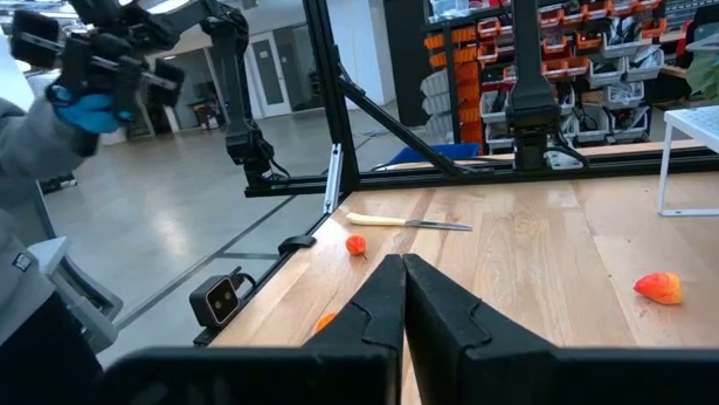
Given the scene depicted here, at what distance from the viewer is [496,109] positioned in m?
2.28

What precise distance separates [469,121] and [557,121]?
203.5 centimetres

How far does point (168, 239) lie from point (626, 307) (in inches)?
127.95

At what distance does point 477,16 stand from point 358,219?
2124 millimetres

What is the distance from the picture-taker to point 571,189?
0.62 m

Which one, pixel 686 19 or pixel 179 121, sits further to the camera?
pixel 179 121

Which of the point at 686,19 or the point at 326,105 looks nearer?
the point at 326,105

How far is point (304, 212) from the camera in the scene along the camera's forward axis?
10.069ft

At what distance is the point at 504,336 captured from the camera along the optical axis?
60 millimetres

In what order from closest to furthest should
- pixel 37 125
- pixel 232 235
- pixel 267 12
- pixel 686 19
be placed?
pixel 37 125 < pixel 686 19 < pixel 232 235 < pixel 267 12

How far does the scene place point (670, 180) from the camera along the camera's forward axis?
58.3 centimetres

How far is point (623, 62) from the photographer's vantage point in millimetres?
1889

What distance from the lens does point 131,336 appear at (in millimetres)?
1883

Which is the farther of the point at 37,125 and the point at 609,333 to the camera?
the point at 37,125

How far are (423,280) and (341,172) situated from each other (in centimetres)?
71.4

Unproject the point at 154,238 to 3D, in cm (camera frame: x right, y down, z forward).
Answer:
(-171.0, 29.8, 313.9)

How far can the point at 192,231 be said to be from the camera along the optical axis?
3120 millimetres

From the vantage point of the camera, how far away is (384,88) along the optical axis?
5044 millimetres

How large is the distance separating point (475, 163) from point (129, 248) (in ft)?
10.15

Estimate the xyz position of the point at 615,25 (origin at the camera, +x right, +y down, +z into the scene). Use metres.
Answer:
(1.280, -0.886, 1.854)

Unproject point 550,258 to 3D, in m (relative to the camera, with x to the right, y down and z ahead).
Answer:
(0.232, 0.068, 0.454)

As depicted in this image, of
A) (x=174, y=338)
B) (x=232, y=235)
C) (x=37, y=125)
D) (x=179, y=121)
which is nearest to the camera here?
(x=37, y=125)

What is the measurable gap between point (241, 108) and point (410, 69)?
3.17m
